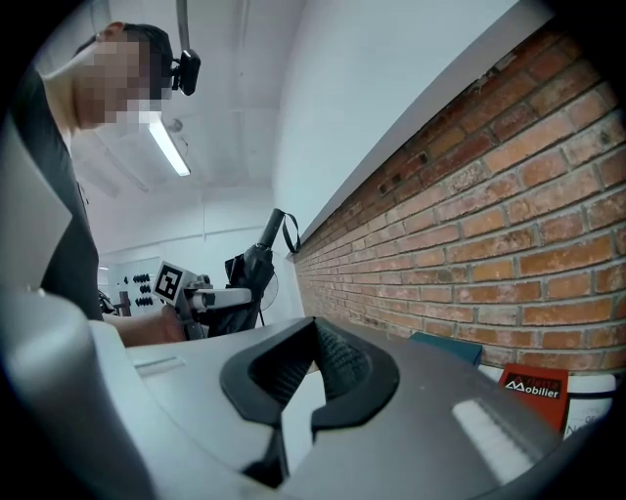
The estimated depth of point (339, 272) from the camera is 101.2 cm.
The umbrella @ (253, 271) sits 24.4 cm from the camera.
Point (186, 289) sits 19.3 cm from the camera.
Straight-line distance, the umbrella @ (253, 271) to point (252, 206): 295.6 cm.
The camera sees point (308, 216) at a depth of 100.9 cm.
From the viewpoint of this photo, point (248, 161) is 232.3 cm away.
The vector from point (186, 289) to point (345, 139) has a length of 62.8 cm.
